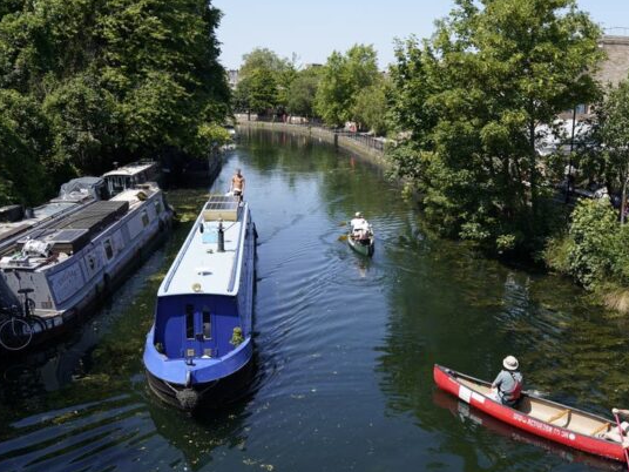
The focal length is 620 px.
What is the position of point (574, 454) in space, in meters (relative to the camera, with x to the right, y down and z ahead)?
(6.19, 5.21, 14.21)

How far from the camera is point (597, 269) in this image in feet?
77.3

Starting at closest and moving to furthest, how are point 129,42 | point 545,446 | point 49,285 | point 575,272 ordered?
point 545,446
point 49,285
point 575,272
point 129,42

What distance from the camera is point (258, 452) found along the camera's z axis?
14.7m

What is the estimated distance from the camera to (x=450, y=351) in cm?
2015

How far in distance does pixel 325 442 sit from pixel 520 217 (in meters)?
18.8

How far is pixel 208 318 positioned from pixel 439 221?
932 inches

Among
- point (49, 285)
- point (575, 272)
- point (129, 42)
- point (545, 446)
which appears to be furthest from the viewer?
point (129, 42)

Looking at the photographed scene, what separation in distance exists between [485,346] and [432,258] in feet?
36.1

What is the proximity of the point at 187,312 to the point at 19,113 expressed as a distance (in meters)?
24.5

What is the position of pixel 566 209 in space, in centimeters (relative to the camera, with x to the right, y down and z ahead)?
(1237, -130, 2929)

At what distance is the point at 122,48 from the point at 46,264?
2931 cm

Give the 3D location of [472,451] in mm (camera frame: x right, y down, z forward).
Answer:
(3847, 5240, 14735)

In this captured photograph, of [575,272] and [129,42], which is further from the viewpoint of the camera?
[129,42]

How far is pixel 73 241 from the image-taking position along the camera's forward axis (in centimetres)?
2313

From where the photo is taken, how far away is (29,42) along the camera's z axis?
133ft

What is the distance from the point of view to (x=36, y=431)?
15.9 m

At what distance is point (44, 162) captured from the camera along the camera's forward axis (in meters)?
39.7

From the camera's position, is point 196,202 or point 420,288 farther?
point 196,202

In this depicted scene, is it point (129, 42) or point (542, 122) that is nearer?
point (542, 122)

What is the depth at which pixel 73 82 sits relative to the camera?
137 feet

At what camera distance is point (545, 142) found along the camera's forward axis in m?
29.5

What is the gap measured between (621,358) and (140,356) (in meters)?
15.2
